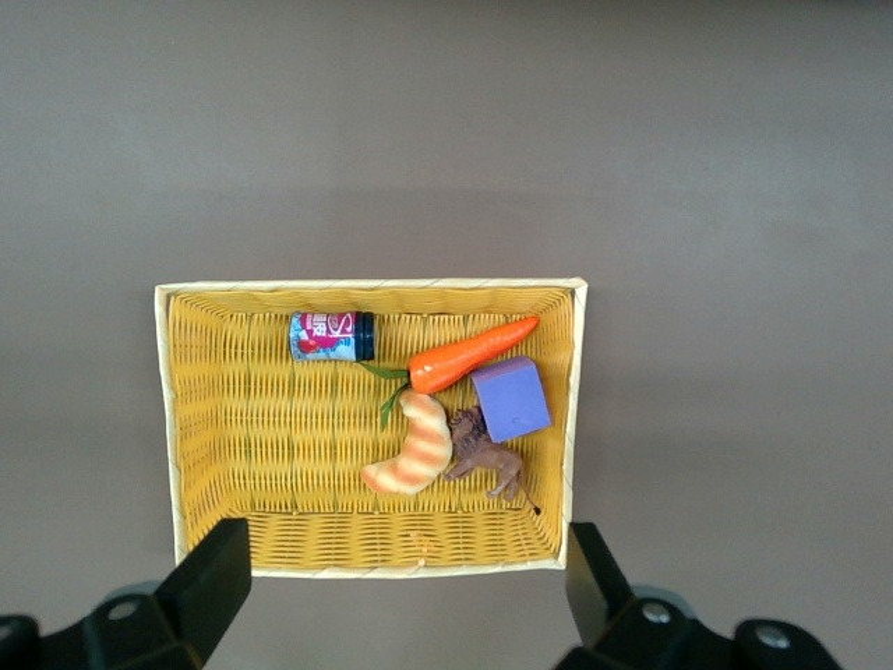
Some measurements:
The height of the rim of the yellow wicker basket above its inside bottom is 0.06 m.
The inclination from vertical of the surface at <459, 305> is 27 deg.
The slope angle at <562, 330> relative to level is 68 deg.
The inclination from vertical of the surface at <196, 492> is 20 deg.
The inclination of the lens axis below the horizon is 81 deg.
